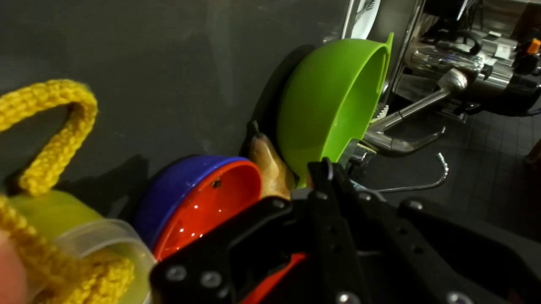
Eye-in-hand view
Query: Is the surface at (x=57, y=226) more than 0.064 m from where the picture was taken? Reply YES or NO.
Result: YES.
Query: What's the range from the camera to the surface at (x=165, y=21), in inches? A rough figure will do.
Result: Roughly 8 in.
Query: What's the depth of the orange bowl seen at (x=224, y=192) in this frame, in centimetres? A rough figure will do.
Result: 32 cm from the camera.
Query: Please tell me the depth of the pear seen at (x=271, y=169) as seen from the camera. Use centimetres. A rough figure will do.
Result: Somewhere near 34 cm.
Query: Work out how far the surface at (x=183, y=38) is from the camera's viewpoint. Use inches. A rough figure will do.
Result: That's 9 in.
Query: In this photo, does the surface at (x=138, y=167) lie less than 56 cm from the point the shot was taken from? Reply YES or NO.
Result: YES.
